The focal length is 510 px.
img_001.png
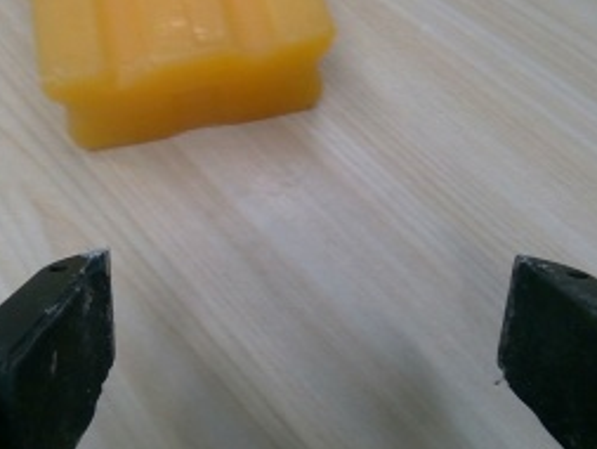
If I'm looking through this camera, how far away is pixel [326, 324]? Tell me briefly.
Somewhere near 5.0 in.
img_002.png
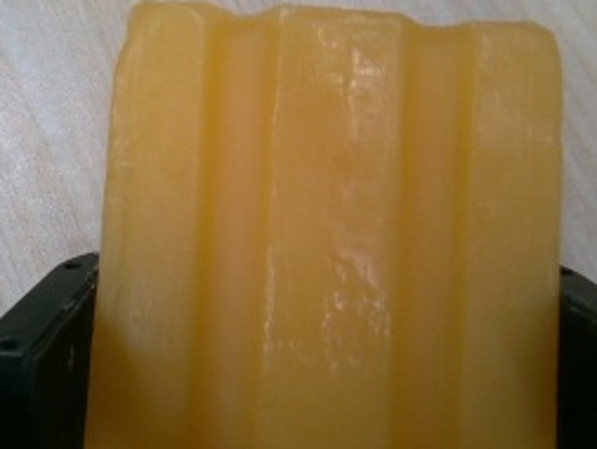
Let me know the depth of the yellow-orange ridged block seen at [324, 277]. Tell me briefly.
Roughly 2.8 in from the viewpoint.
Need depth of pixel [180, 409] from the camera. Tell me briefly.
Pixel [180, 409] sits about 2.8 in away.
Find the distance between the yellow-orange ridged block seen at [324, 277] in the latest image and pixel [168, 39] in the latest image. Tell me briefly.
About 1.7 in apart.
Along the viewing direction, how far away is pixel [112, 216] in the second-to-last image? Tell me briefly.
5.2 in or so.
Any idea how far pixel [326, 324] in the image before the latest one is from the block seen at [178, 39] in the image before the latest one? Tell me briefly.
Just about 3.1 in.
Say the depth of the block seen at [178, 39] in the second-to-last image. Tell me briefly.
I'd estimate 4.9 in.
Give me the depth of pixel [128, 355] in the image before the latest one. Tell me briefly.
I'd say 4.8 in.
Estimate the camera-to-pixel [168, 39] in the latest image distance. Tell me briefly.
Roughly 3.0 in from the viewpoint.
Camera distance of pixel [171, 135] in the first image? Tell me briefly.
Roughly 5.7 in from the viewpoint.
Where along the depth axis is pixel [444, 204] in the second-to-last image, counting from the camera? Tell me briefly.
5.6 in from the camera.
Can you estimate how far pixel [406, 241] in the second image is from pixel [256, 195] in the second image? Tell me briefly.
Approximately 0.9 in.
